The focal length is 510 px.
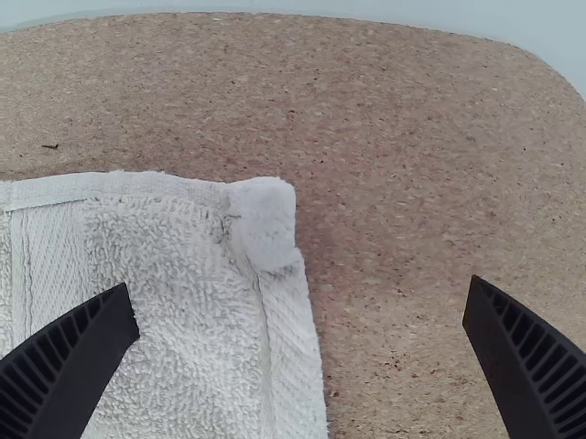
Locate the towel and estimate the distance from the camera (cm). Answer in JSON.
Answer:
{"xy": [174, 283], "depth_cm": 12.5}

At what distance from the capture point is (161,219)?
126 mm

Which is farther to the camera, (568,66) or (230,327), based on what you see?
(568,66)

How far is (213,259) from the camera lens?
126 millimetres

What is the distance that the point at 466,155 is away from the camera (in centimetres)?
13.3

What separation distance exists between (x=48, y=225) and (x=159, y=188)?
35 mm

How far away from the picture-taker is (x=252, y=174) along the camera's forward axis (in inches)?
5.11

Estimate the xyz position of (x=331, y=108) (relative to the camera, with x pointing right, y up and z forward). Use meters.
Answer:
(0.009, 0.033, 0.133)

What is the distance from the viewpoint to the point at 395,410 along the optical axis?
12.3 cm

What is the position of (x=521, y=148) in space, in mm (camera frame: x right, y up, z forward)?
(66, 24, 134)

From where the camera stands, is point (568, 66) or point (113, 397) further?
point (568, 66)

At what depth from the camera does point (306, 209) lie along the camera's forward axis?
12.9 centimetres

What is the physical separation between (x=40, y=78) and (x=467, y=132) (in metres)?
0.131

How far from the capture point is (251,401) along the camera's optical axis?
0.395 ft

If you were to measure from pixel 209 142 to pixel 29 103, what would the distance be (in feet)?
0.203

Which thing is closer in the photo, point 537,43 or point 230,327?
point 230,327

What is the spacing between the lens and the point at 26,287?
122 millimetres

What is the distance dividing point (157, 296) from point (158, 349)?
1.4cm
